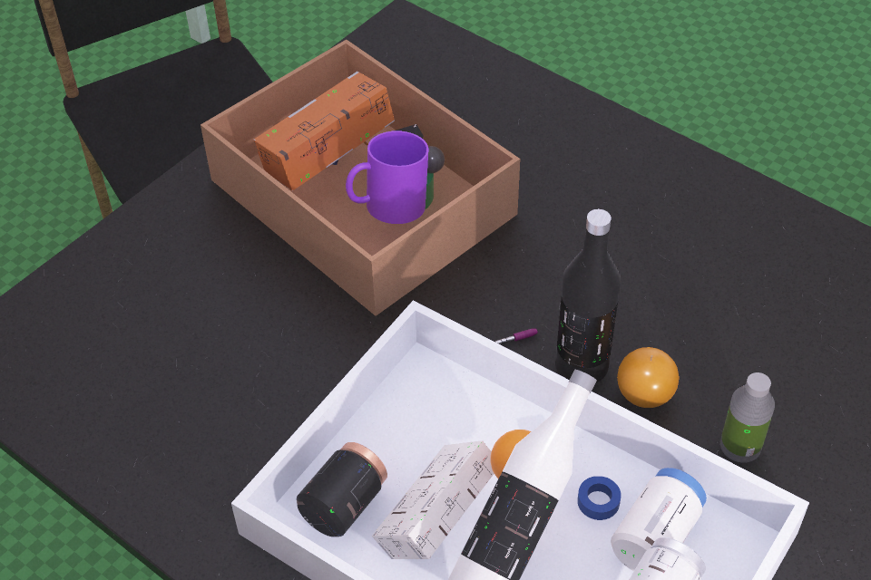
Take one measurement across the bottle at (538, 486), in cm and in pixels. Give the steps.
Real span ~ 7.4 cm
Endpoints: (503, 469), (559, 497)
Span in the image = sqrt((559 - 503)**2 + (497 - 469)**2) = 63 px
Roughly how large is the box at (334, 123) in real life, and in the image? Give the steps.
Real span ~ 22.4 cm
Endpoints: (265, 170), (386, 89)
Span in the image = sqrt((386 - 265)**2 + (170 - 89)**2) = 146 px
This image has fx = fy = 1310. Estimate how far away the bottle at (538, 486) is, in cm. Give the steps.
Distance from the camera = focal length * real span / span in the image = 1310 * 7.4 / 63 = 153.9 cm
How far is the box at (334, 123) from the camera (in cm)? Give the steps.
Distance from the camera = focal length * real span / span in the image = 1310 * 22.4 / 146 = 201.0 cm
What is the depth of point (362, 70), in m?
2.174
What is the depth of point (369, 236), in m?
2.041
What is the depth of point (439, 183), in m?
2.115
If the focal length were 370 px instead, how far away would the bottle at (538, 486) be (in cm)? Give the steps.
Distance from the camera = focal length * real span / span in the image = 370 * 7.4 / 63 = 43.5 cm
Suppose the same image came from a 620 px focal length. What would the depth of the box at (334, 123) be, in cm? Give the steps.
Distance from the camera = focal length * real span / span in the image = 620 * 22.4 / 146 = 95.1 cm
